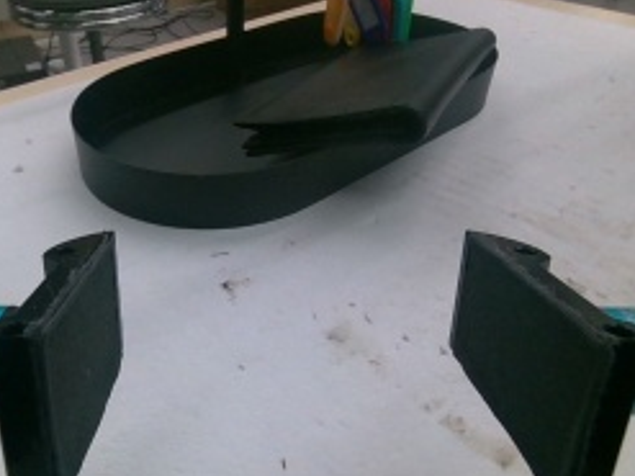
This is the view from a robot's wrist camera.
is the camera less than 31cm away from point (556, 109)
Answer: No
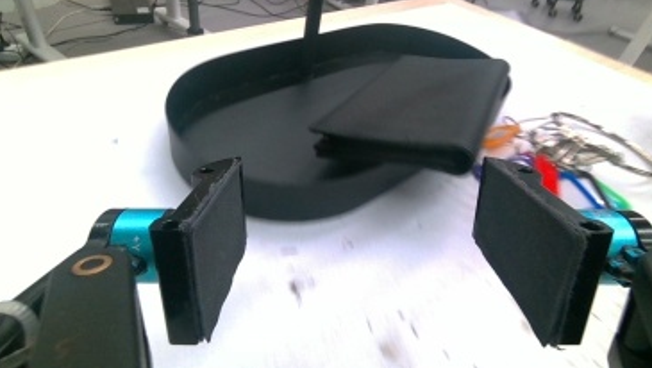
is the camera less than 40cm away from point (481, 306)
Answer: Yes
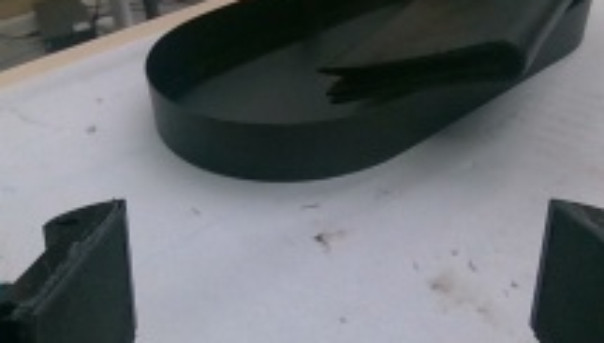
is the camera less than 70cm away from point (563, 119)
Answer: Yes
